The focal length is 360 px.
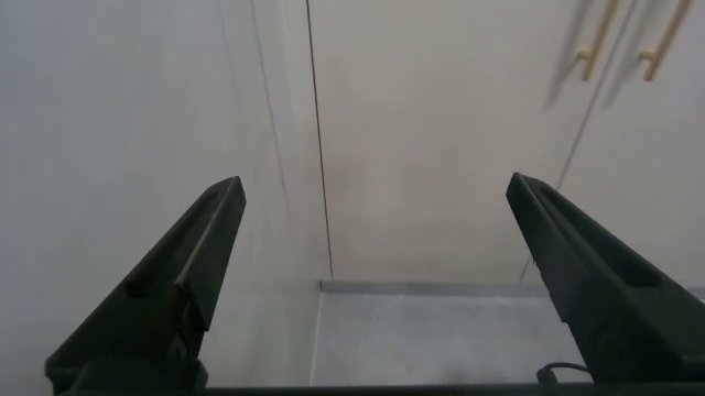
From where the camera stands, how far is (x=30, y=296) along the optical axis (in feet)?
0.37

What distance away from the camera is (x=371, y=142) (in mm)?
539

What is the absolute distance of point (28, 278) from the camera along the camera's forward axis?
0.371 feet

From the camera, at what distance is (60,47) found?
0.12m

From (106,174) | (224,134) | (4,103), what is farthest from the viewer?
(224,134)

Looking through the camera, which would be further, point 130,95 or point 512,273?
point 512,273

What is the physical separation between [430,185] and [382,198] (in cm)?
8.1

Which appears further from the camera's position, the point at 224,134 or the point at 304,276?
the point at 304,276

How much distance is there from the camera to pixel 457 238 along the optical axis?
0.67 meters

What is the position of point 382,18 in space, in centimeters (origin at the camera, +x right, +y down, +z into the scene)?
(3.7, -22.2, 42.9)

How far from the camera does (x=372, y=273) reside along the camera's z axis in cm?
72.4

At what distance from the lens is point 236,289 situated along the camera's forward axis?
295 millimetres

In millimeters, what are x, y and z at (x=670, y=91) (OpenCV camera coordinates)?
(438, -153, 489)

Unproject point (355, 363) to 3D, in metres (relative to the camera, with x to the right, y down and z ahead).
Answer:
(0.006, 0.327, 0.724)

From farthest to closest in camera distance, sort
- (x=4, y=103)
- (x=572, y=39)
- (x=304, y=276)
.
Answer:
(x=304, y=276)
(x=572, y=39)
(x=4, y=103)

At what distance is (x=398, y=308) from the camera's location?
82.1cm

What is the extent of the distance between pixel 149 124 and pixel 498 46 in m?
0.43

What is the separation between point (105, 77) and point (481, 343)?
2.593ft

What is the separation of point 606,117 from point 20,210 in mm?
634

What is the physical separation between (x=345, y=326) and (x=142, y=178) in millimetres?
685

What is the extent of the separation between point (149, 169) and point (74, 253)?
0.06m

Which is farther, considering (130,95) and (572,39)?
(572,39)

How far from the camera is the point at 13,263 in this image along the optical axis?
10.8 cm
